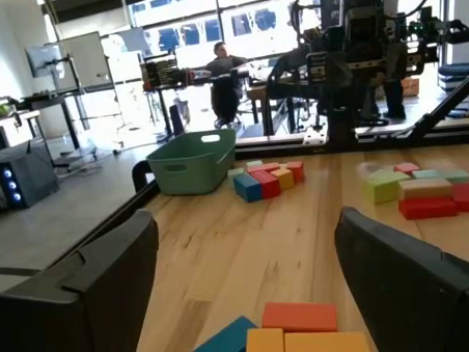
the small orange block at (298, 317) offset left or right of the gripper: Right: 60 mm.
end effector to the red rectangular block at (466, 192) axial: 295 mm.
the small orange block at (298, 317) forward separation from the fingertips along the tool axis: 127 mm.
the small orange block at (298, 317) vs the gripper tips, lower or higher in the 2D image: Lower.
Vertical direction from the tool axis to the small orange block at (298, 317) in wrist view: Down.
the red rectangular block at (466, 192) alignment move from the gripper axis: Right: 312 mm and down: 120 mm.
